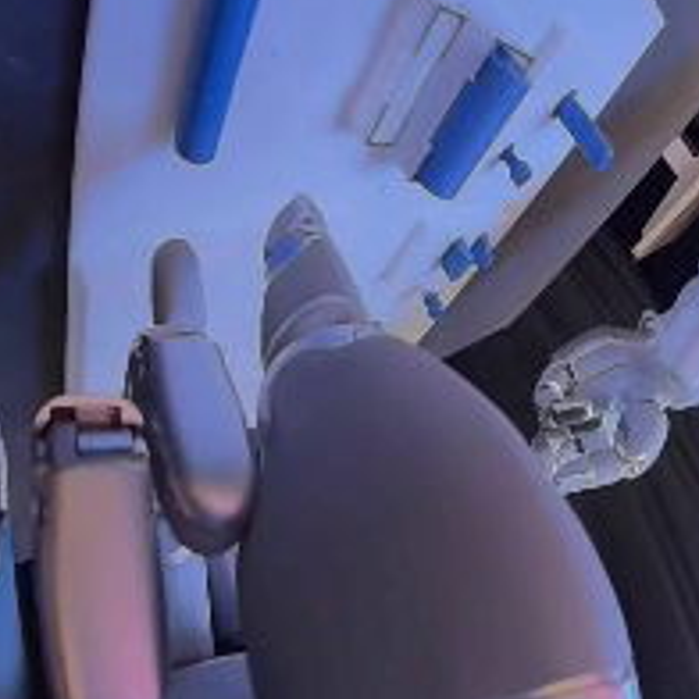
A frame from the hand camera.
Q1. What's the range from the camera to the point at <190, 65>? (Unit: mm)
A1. 129 millimeters.

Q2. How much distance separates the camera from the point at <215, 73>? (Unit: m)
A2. 0.120 meters.

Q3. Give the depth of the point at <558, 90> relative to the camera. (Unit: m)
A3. 0.274 meters.

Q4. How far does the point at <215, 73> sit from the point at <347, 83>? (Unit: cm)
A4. 7.0 centimeters.

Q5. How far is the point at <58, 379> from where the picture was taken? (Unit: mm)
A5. 197 millimeters.

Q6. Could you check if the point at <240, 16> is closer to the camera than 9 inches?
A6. Yes.

